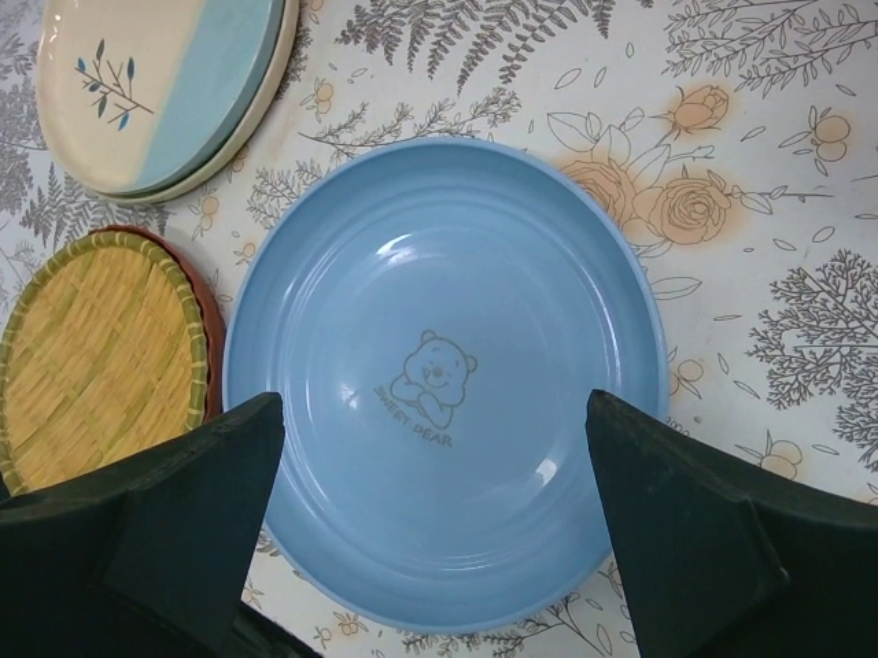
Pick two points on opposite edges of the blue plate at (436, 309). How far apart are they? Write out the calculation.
True size: about 19.4 cm
Edges: (370, 154), (530, 613)
Apparent size = sqrt((530 - 370)^2 + (613 - 154)^2) = 486 px
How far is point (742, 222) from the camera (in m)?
0.197
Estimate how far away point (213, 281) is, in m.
0.307
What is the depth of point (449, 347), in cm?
24.2
